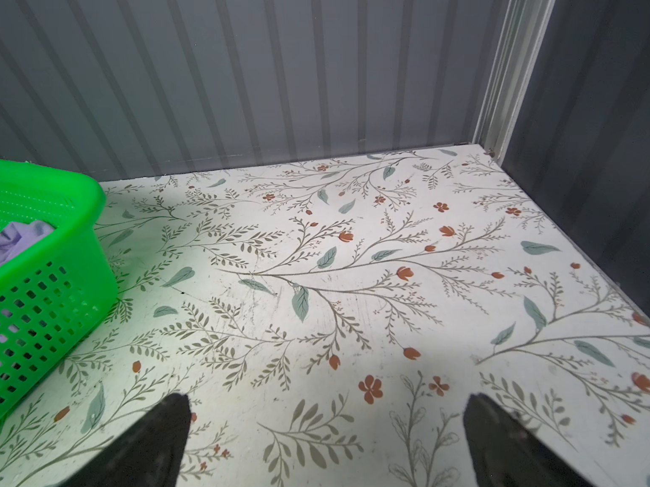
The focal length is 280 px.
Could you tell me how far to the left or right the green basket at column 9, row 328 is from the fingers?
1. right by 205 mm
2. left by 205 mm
2. left by 205 mm
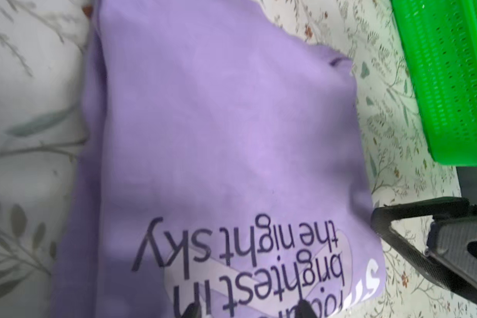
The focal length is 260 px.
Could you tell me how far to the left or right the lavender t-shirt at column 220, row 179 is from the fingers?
Left by 12 mm
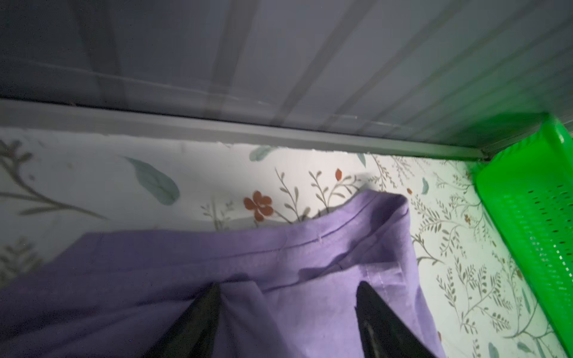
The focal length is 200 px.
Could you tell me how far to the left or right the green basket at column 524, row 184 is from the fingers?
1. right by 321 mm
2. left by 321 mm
1. right by 321 mm
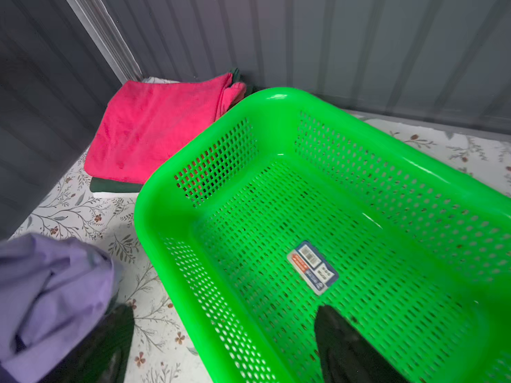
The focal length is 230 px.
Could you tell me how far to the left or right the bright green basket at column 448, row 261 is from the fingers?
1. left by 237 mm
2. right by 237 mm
2. right by 237 mm
